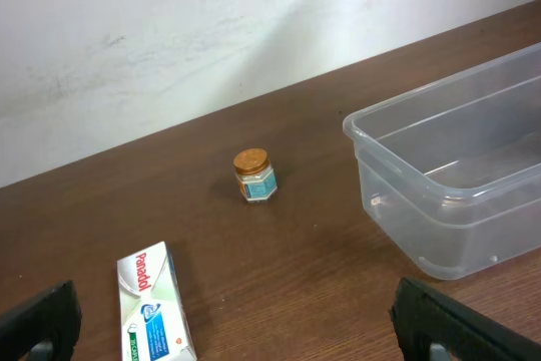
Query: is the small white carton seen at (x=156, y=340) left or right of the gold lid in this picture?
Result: left
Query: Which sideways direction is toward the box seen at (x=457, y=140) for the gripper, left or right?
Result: right
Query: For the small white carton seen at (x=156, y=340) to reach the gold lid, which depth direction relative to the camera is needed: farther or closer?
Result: farther
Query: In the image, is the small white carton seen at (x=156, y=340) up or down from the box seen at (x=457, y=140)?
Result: down
